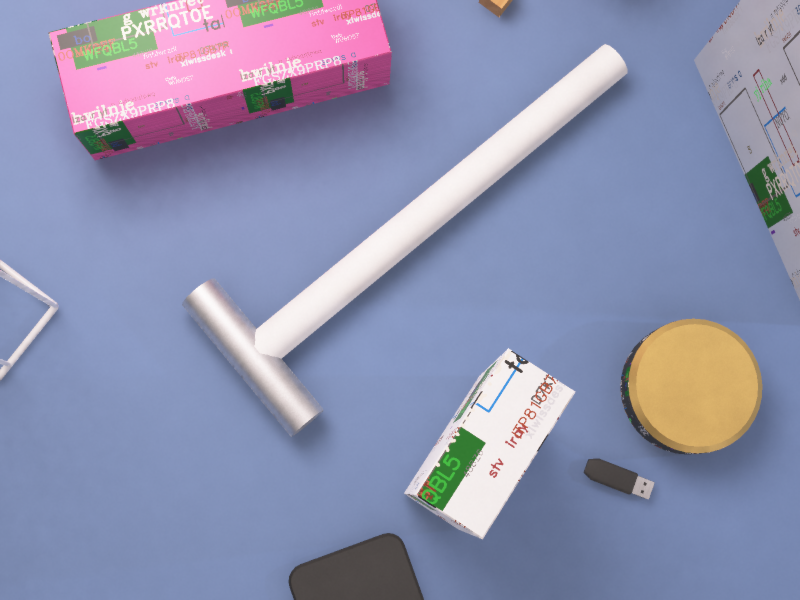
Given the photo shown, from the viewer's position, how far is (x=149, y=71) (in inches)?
32.63

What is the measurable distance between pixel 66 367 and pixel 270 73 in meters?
0.23

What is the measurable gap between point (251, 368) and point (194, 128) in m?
0.16

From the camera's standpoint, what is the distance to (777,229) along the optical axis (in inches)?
34.63

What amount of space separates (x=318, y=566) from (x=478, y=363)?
165 mm

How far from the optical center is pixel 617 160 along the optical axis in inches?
35.41

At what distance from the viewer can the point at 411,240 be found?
865 millimetres

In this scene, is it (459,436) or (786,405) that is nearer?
(459,436)

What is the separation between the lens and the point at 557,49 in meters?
0.91

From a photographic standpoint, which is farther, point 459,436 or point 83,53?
point 83,53

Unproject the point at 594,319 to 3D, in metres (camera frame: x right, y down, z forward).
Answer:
(0.128, 0.013, 0.884)

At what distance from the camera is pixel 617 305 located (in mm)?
886

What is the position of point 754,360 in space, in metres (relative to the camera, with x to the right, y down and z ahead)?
(0.224, 0.038, 0.850)

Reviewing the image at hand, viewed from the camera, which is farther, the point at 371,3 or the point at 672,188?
the point at 672,188

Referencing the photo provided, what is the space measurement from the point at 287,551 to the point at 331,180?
243mm

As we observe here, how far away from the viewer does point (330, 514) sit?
862mm

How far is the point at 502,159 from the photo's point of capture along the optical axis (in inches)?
34.34
